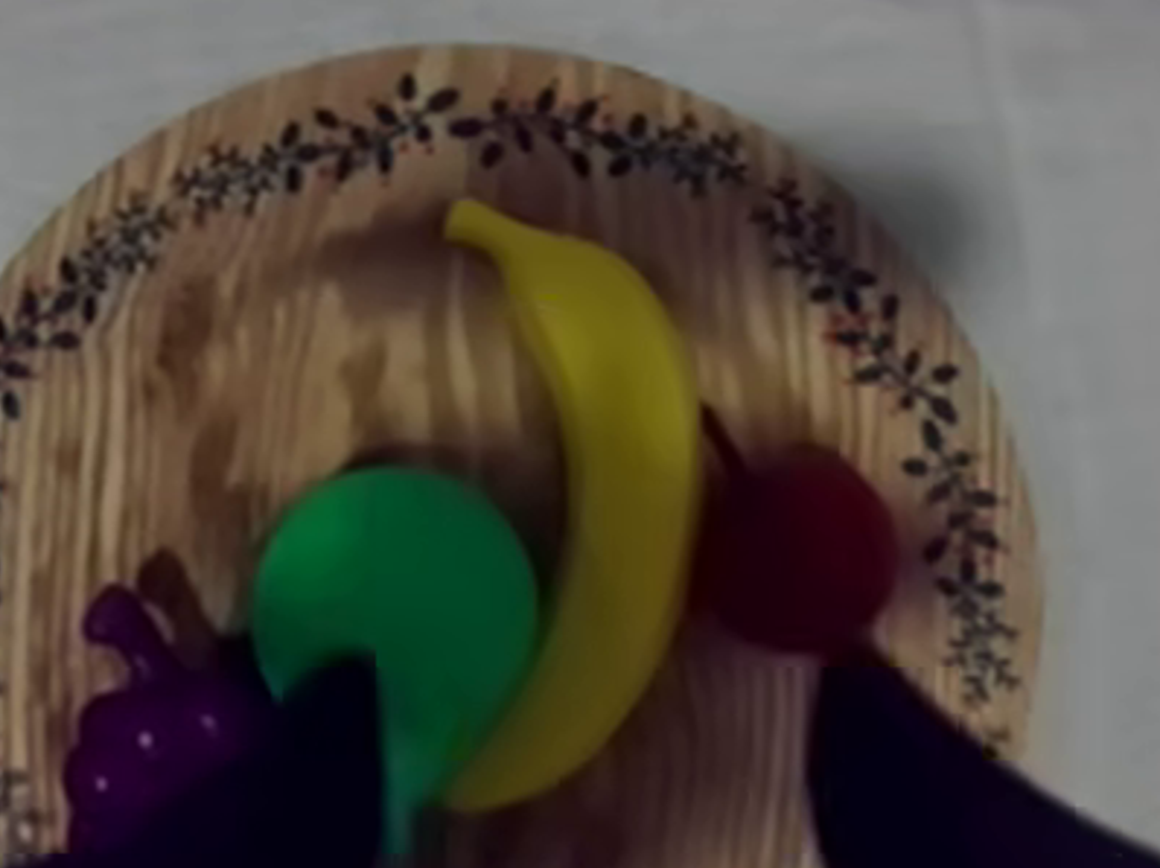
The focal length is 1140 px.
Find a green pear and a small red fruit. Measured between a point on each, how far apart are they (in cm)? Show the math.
Green pear: at (394, 598), depth ≈ 23.3 cm
Small red fruit: at (797, 549), depth ≈ 26.0 cm
Offset in the image plane ≈ 8.8 cm
Depth offset = 26.0 - 23.3 = 2.7 cm
Distance = sqrt(offset in the image plane^2 + depth offset^2) = sqrt(8.8^2 + 2.7^2) = 9.2 cm
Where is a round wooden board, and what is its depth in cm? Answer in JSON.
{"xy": [476, 141], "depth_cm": 28.2}
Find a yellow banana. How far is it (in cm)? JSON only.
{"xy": [607, 458], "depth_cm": 26.1}
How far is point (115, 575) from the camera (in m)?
0.27
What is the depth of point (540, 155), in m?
0.28
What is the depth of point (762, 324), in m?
0.29
